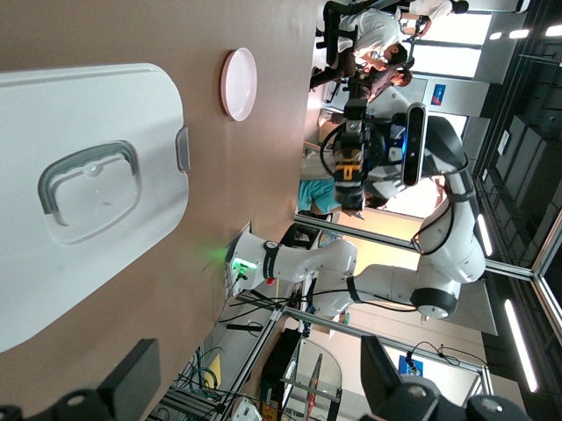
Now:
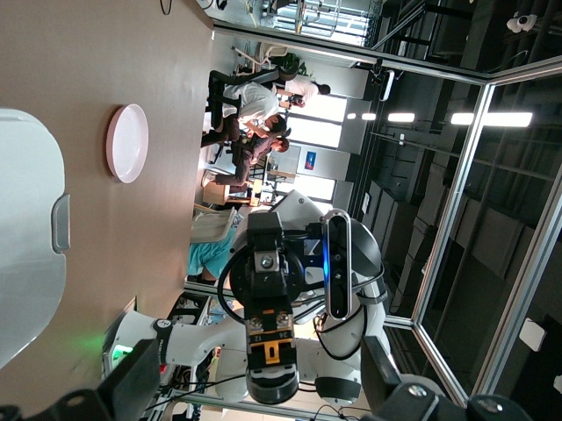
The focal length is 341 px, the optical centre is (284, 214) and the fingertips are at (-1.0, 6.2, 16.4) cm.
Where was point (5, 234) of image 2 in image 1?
[145, 155]
